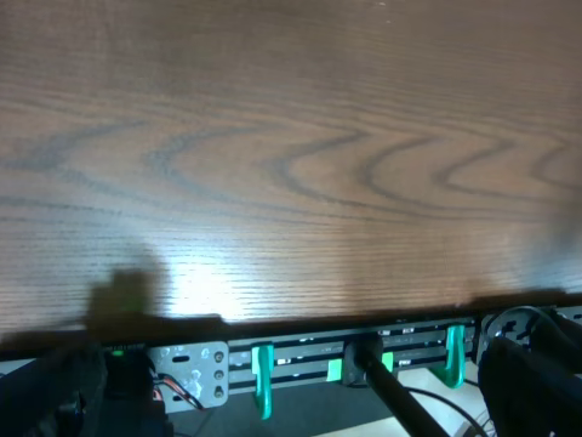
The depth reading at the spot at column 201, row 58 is 35 cm.
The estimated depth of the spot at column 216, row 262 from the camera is 39 cm.
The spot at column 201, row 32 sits 35 cm from the camera.
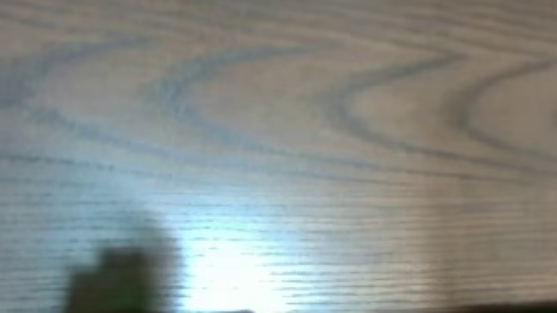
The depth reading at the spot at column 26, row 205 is 37 cm.
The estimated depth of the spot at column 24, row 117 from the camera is 36 cm.
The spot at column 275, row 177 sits 39 cm from the camera.
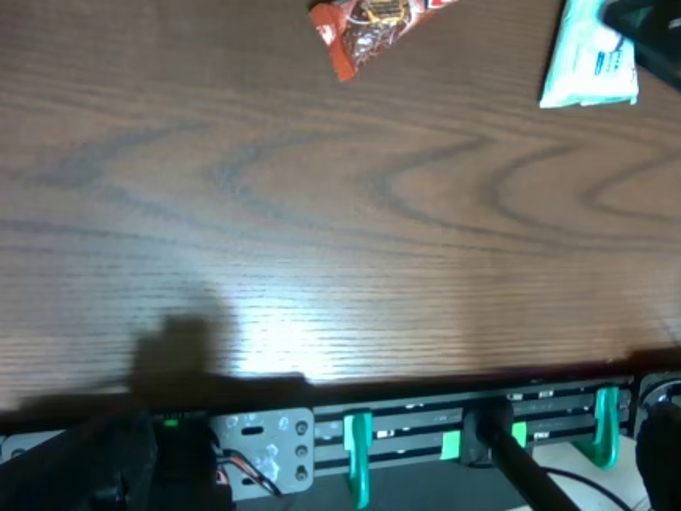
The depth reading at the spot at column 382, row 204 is 39 cm.
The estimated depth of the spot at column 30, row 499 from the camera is 7 cm.
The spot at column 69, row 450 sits 8 cm from the camera.
